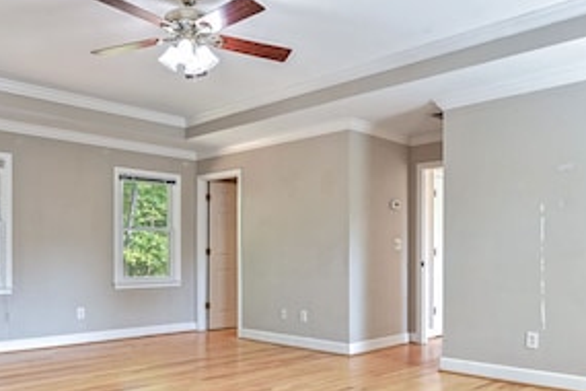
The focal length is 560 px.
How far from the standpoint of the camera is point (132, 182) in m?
7.17

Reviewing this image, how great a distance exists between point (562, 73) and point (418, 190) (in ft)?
8.54

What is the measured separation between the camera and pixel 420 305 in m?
6.69

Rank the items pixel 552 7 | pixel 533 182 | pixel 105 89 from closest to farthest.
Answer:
pixel 552 7 → pixel 533 182 → pixel 105 89

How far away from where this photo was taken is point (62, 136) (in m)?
6.54

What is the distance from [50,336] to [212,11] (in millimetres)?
4437

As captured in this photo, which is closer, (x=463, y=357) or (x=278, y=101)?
(x=463, y=357)

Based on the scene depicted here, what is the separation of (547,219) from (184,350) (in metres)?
3.88

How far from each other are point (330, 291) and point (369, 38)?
2.78 metres

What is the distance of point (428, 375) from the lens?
15.6ft

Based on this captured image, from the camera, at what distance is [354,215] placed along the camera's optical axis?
6051mm

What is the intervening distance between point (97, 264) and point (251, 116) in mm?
2571

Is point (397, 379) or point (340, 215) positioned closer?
point (397, 379)

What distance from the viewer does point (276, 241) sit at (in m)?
6.75

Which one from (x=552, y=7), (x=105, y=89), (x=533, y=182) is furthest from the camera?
(x=105, y=89)

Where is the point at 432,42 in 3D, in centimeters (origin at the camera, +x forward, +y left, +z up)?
(449, -106, 112)

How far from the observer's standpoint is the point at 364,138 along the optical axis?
20.6 ft

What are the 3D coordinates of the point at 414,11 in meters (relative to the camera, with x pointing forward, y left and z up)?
(3.98, -0.81, 1.19)

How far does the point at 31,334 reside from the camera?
6.06 metres

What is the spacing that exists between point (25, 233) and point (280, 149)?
9.90 feet

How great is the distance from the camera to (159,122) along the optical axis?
6.76m

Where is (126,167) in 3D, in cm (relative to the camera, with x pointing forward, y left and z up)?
(711, 208, 30)

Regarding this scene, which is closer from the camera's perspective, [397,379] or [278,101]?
[397,379]
